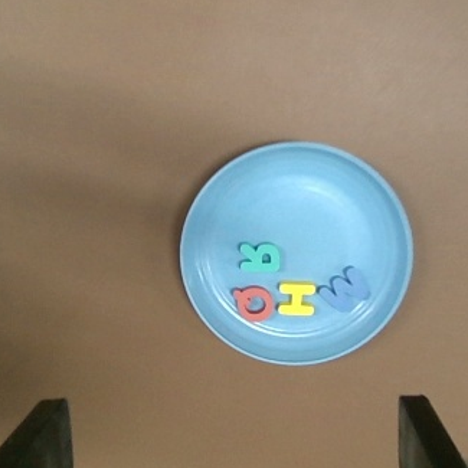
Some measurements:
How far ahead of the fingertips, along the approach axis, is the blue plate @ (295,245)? roughly 0.326 meters
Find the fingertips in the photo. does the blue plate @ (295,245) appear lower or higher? higher
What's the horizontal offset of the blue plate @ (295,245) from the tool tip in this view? right: 0.035 meters
